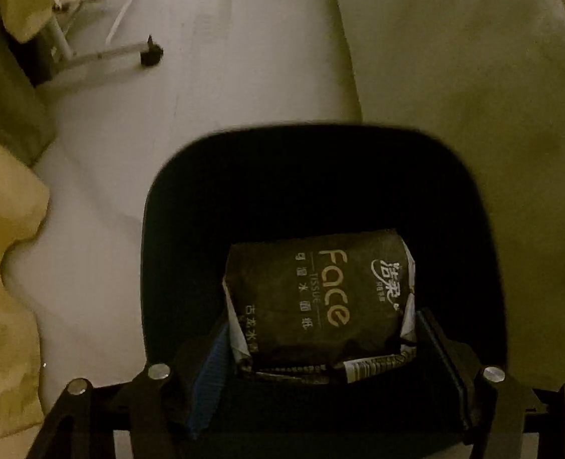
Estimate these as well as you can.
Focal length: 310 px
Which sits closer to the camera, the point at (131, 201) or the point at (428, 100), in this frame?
The point at (428, 100)
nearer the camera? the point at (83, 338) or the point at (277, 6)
The point at (83, 338)
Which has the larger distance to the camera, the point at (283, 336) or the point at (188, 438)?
The point at (283, 336)
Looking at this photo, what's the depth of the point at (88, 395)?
65 mm
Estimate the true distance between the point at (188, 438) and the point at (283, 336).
49 mm
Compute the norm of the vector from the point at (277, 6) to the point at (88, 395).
786 mm
